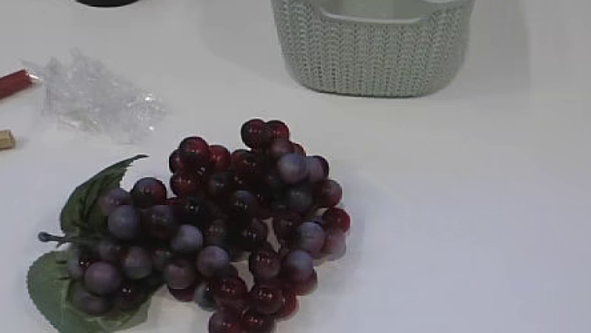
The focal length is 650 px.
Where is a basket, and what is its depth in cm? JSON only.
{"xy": [372, 29], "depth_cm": 44.9}
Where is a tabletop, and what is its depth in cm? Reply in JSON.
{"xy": [578, 188], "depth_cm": 46.0}
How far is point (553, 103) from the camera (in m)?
0.515
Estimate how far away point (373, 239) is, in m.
0.423
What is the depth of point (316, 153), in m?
0.468
